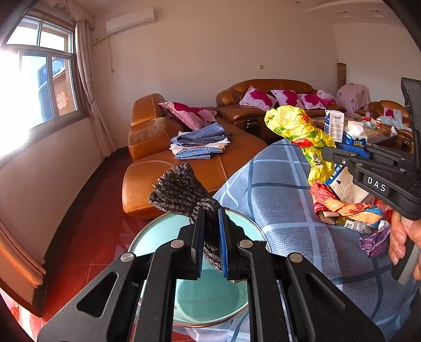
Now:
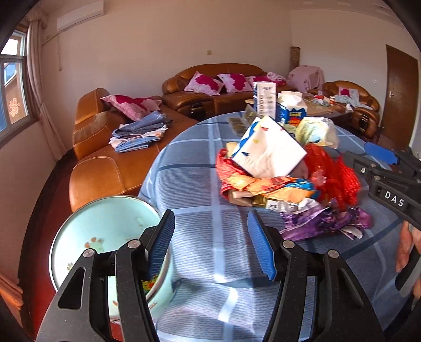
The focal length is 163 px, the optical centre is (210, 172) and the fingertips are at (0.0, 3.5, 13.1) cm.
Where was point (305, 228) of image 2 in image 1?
[383, 244]
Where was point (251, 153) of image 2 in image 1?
[342, 182]
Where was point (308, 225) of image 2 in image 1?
[384, 242]
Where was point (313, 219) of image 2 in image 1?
[386, 236]
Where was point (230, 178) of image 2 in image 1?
[327, 201]
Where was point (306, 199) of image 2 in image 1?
[383, 222]
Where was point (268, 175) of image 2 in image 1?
[350, 200]
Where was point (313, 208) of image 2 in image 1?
[386, 228]
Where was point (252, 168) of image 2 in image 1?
[341, 193]
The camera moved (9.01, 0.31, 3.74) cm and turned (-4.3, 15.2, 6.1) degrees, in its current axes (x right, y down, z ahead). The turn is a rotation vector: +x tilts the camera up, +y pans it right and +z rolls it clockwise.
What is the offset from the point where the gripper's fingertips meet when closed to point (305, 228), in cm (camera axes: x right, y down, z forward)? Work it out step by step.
Same point in image 1: (383, 244)
Lens distortion: too large to triangulate
Depth ≈ 13.7 cm
Right of the camera ≈ 9.6 cm
Down from the camera ≈ 5.7 cm
Offset = (right, down, depth) - fingertips = (9.6, 5.7, 13.7) - (0.0, 3.5, 13.1) = (9.6, 2.2, 0.6) cm
Between the fingers? no
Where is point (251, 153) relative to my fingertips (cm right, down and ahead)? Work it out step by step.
Same point in image 1: (342, 182)
Lens distortion: too large to triangulate
Depth ≈ 18.5 cm
Right of the camera ≈ 4.8 cm
Down from the camera ≈ -2.2 cm
Offset = (right, down, depth) - fingertips = (4.8, -2.2, 18.5) - (0.0, 3.5, 13.1) = (4.8, -5.7, 5.4) cm
Between the fingers? no
